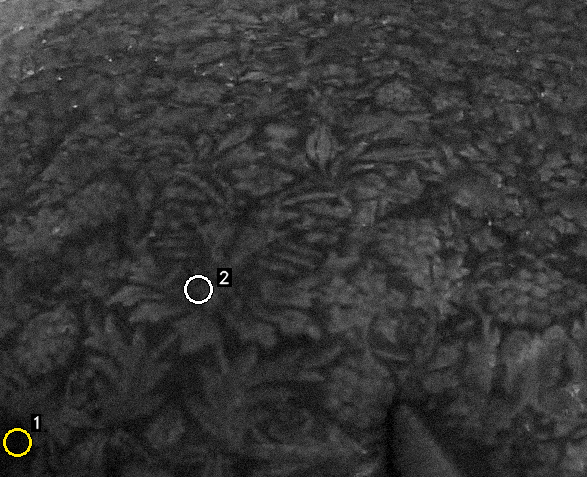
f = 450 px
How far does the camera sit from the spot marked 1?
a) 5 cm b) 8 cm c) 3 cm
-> b
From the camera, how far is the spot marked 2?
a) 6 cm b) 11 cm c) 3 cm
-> b
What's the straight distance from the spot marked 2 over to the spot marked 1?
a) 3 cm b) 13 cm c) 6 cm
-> c
